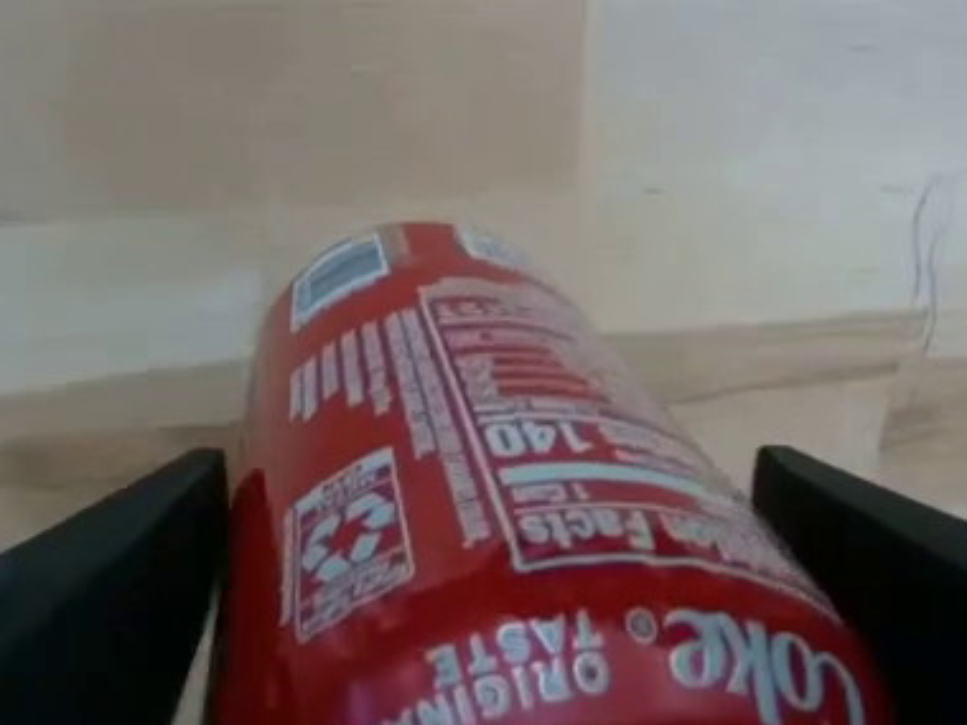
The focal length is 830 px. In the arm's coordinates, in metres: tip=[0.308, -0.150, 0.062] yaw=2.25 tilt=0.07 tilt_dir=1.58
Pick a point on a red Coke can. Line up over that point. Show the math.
Red Coke can: at (507, 532)
Where the gripper would land: (465, 313)
Offset right in the picture ≈ -0.007 m (as if seen from straight overhead; perspective puts the point's pixel right of the landing spot)
Offset up in the picture ≈ 0.022 m (as if seen from straight overhead; perspective puts the point's pixel below the landing spot)
Picture right, in the arm's axes = (cos(yaw), sin(yaw)) = (cos(2.25), sin(2.25)) = (-0.628, 0.778)
Picture up, in the arm's axes = (-sin(yaw), cos(yaw)) = (-0.778, -0.628)
Move = offset right × picture right + offset up × picture up = -0.007 × (-0.628, 0.778) + 0.022 × (-0.778, -0.628) = (-0.013, -0.019) m
New position = tip + move = (0.308, -0.150) + (-0.013, -0.019) = (0.295, -0.169) m
Length of the move = √((-0.013)² + (-0.019)²) = 0.023 m
Lined up already (within 0.02 m)? 0.023 ≥ 0.02, so no
